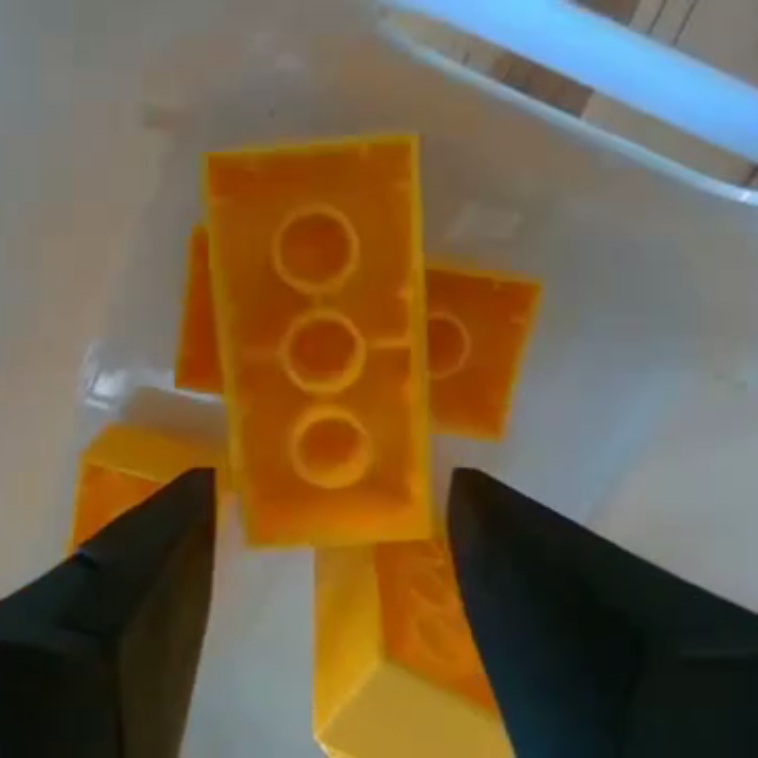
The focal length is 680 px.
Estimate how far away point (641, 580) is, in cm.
7.0
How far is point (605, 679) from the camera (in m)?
0.067
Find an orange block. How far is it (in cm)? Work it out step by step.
Position in the image: (314, 203)
Opposite edges: (310, 143), (332, 543)
Size in pixels = sqrt((332 - 310)^2 + (543 - 143)^2) = 401 px
Real size: about 5.9 cm
Distance from the camera = focal length * real size / size in pixels = 680 * 5.9 / 401 = 10.0 cm
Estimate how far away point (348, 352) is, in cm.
10.0
